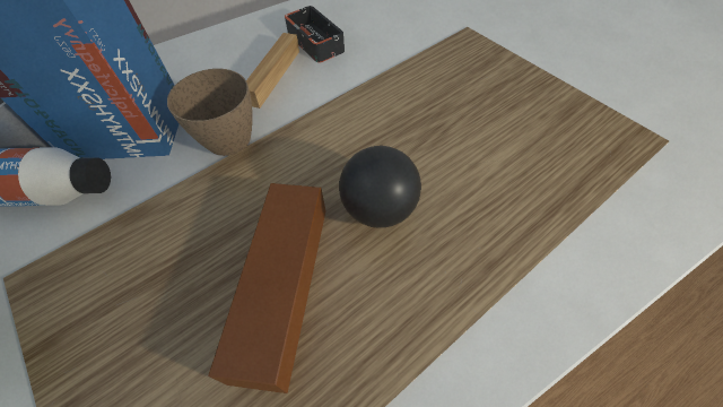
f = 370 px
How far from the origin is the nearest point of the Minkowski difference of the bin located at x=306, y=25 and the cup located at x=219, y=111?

114 mm

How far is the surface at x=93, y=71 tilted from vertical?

0 deg

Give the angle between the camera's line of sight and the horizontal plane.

56 deg

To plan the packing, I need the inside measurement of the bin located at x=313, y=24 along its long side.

70 mm

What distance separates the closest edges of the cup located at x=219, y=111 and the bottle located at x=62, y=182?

71 mm

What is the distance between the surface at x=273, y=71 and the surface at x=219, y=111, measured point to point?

76 mm

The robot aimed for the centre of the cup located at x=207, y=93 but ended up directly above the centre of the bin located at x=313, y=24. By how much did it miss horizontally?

178 mm

